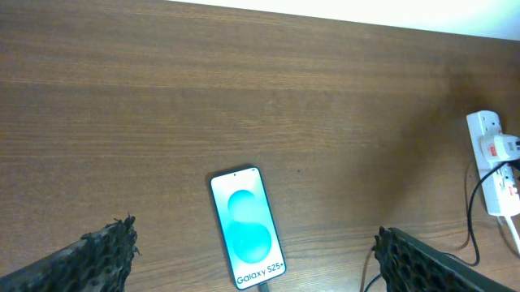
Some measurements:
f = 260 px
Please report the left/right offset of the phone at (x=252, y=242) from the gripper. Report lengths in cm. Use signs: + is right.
-1.1
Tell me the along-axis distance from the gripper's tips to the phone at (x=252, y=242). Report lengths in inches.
7.9
